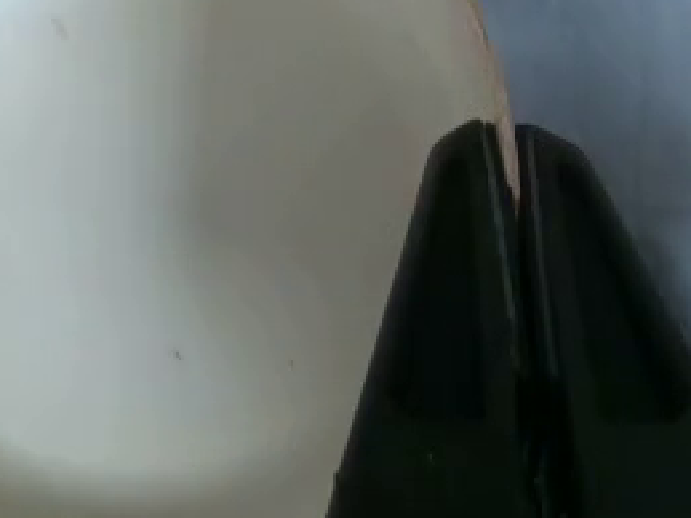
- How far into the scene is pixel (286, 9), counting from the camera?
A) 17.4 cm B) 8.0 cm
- A)
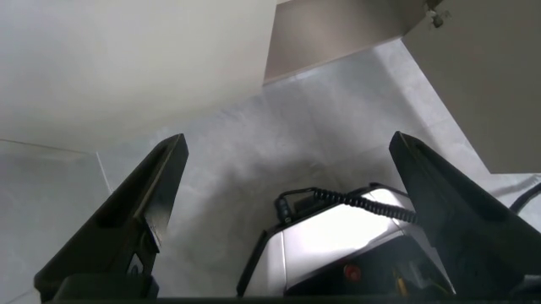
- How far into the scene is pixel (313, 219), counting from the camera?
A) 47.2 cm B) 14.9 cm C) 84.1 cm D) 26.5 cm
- A)
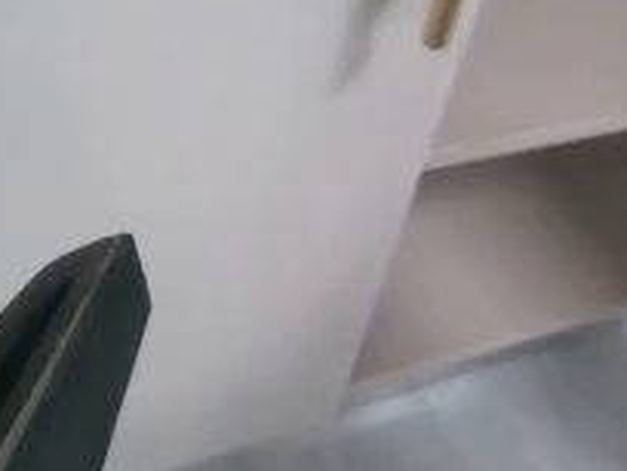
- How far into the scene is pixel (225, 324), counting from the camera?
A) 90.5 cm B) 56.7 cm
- B)
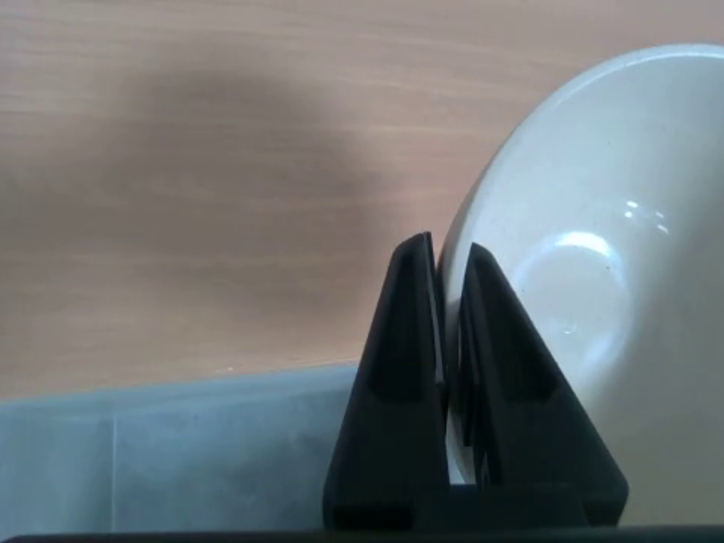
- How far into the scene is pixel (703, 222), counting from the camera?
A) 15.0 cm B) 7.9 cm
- A)
